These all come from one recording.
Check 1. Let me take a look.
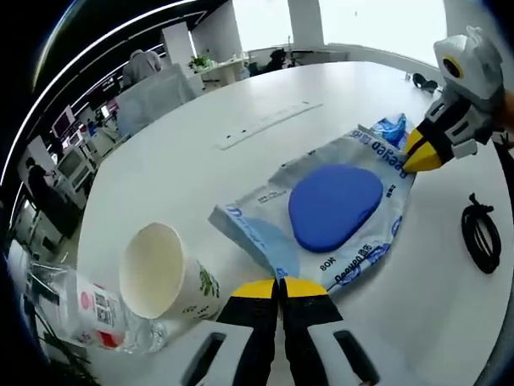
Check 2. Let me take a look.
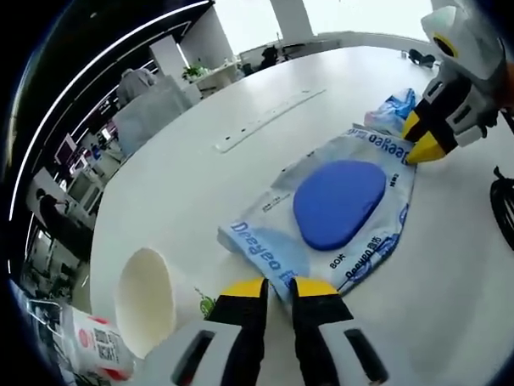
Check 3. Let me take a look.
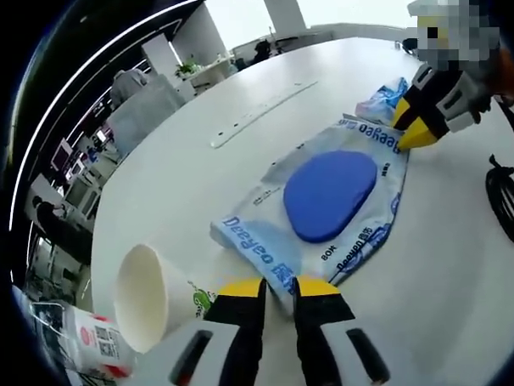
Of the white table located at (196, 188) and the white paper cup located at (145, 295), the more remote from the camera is the white table.
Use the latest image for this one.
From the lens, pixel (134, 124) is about 80.8cm away.
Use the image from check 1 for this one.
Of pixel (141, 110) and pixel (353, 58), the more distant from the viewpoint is pixel (353, 58).
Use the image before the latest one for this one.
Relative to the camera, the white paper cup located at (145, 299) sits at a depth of 8.3cm.
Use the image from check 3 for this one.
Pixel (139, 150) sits 59.3cm from the camera.
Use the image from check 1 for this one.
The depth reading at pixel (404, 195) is 14.1cm.
